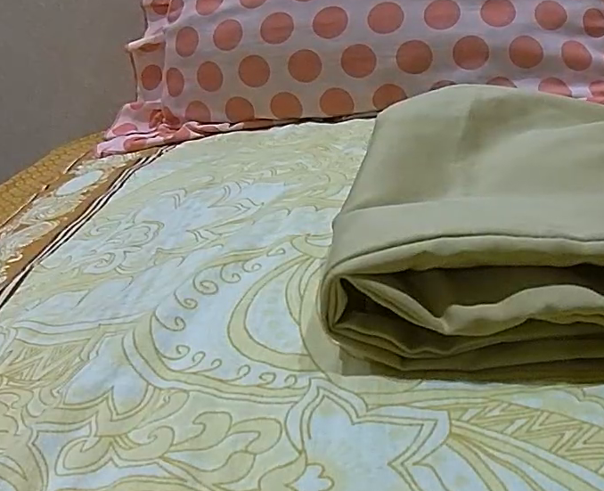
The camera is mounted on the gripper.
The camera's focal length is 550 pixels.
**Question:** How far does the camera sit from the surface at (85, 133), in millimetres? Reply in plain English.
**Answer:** The camera sees the surface at (85, 133) at a depth of 673 millimetres.

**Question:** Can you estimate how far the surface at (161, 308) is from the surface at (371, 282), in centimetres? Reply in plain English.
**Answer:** The vector from the surface at (371, 282) to the surface at (161, 308) has a length of 9.8 centimetres.

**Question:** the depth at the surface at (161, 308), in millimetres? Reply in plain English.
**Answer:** From the lens, the surface at (161, 308) is about 210 millimetres away.

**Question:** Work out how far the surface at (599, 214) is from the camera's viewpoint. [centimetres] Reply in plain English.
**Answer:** Measured from the camera, the surface at (599, 214) is 15.5 centimetres away.

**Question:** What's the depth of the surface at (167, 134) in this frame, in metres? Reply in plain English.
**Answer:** The camera sees the surface at (167, 134) at a depth of 0.504 metres.

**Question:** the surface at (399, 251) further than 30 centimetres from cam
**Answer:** No

